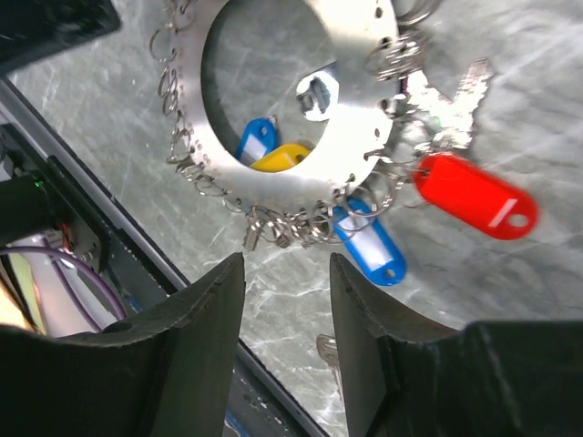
If the blue key at (377, 255) and the red key at (493, 205) were packed in a box in reverse order from how the photo shows them, which side would the red key at (493, 205) be on, right or left? -> Left
Which direction, right or left, do you sweep the blue key at (377, 255) to get it closer to the gripper, as the camera sees it? -> Left
After a horizontal flip of this frame, like a selfie preview, where would the red key at (493, 205) appear: right or left? -> Left
